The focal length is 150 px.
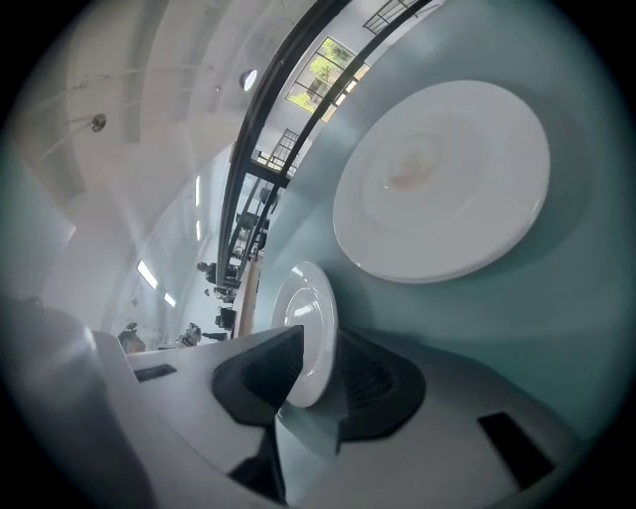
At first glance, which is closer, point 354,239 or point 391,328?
point 391,328

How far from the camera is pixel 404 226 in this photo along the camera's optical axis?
0.084 m

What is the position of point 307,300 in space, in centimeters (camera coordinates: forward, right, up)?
(16.6, -1.4, -5.5)

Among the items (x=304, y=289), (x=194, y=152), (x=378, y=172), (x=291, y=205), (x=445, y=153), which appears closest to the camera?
(x=445, y=153)

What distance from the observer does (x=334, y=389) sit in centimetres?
9.3

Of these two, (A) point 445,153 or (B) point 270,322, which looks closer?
(A) point 445,153

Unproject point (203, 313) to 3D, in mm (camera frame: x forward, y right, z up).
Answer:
(4678, -4472, -2352)

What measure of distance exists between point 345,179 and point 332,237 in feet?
0.205

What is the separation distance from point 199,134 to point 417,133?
4798 mm

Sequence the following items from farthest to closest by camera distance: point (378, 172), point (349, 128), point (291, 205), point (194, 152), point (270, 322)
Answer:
point (194, 152) > point (291, 205) > point (270, 322) > point (349, 128) > point (378, 172)

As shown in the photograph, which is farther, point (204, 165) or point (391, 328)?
point (204, 165)

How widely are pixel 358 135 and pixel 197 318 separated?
6.881m

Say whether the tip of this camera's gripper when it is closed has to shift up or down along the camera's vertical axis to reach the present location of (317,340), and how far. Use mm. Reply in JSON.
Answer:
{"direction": "down", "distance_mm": 32}

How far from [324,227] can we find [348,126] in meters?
0.200

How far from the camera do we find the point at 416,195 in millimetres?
81

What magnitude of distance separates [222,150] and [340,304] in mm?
4377

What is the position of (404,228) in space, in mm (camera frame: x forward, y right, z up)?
(83, 51, 15)

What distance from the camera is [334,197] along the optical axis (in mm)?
188

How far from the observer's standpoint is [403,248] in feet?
0.251

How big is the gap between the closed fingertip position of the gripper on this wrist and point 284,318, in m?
0.115

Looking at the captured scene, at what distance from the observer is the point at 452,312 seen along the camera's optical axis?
0.053 metres

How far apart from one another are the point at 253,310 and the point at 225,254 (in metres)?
0.601

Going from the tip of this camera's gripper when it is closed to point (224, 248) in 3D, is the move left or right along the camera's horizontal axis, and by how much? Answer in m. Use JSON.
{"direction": "left", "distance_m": 0.731}

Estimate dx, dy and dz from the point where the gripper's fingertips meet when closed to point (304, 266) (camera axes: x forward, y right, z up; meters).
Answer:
(0.060, -0.010, 0.037)

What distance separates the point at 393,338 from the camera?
7.4cm

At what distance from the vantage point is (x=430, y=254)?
61 mm

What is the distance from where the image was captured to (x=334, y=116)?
12.50 inches
